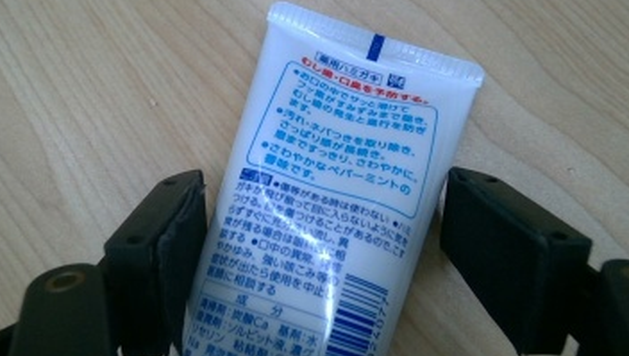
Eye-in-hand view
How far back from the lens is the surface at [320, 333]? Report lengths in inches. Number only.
3.2
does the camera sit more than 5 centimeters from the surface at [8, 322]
Yes.
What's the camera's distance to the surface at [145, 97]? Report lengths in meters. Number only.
0.110
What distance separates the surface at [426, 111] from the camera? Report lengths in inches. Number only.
4.0
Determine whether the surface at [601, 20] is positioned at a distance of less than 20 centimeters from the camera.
Yes.
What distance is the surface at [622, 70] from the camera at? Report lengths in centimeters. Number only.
11.7
